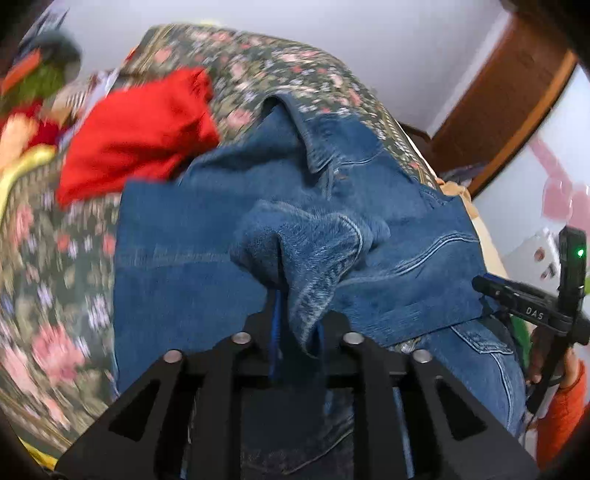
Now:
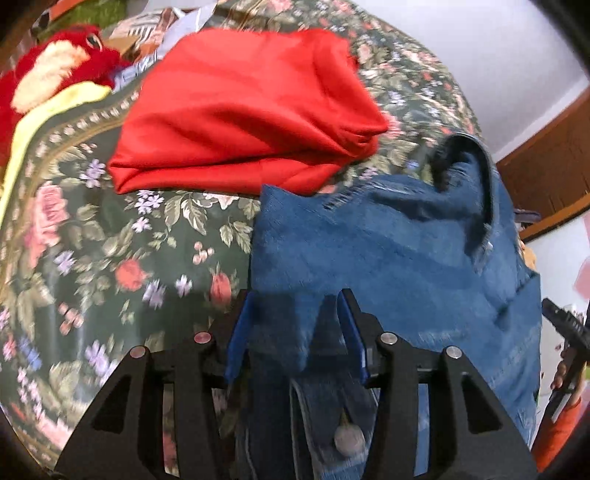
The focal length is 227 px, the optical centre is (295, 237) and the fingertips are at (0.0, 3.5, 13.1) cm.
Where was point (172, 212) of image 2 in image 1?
[87, 212]
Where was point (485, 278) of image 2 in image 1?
[347, 203]
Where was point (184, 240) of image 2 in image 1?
[92, 225]
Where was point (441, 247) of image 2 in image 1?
[268, 185]
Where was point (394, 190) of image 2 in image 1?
[210, 156]
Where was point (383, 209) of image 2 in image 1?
[206, 172]
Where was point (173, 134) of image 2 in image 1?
[88, 167]
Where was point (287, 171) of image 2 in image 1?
[148, 171]
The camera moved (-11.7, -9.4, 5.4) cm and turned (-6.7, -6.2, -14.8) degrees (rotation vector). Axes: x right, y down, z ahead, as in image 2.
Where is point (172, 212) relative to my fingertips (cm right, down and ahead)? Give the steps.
In image 1: (87, 212)
Lens distortion: too large to triangulate
Depth ≈ 14.4 cm
Right of the camera ≈ -8.8 cm
Down from the camera ≈ -1.8 cm
From the fingertips = (right, down, depth) − fingertips = (-8.8, -1.8, 14.4) − (0.0, 3.5, 13.1) = (-8.8, -5.3, 1.3) cm
Between the fingers? no
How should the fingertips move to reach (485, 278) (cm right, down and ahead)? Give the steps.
In image 1: (347, 203)
Lens distortion: too large to triangulate
Depth ≈ 18.2 cm
Right of the camera ≈ 20.9 cm
Down from the camera ≈ 4.5 cm
From the fingertips = (right, down, depth) − fingertips = (20.9, 4.5, 18.2) − (0.0, 3.5, 13.1) = (20.9, 1.0, 5.1) cm
Between the fingers? no
